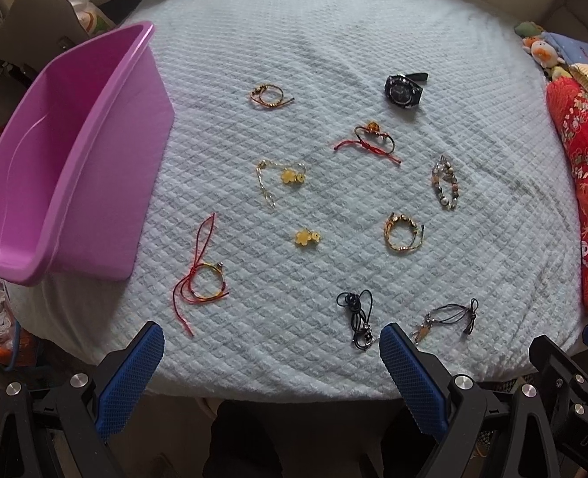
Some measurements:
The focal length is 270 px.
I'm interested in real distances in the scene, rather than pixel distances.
Input: How far is the spot at column 341, row 31 from the spot at column 285, row 104? Tell me briefly.
Output: I'd say 286 millimeters.
Input: Please give distance of the spot at column 87, row 321 from the spot at column 212, row 328. Tell me briefly.
Output: It comes to 206 millimeters.
Input: Please report the distance between the lens and the spot at column 341, row 31. Tell me briefly.
Output: Around 472 millimeters.
Input: Which is nearer in depth, the spot at column 212, row 328 or the spot at column 285, row 104? Tell me briefly.
Output: I'd say the spot at column 212, row 328.
Input: Could you estimate how far the spot at column 87, row 321 is from the camera? Use a full sentence.
Output: The camera is 302 millimeters from the spot at column 87, row 321.
Input: How far is the spot at column 201, row 273 from the spot at column 311, row 369? Tell me briefly.
Output: Somewhere around 184 millimeters.
Input: The spot at column 311, row 369 and the spot at column 125, row 66: which one is nearer to the camera? Tell me briefly.
Output: Looks like the spot at column 125, row 66.
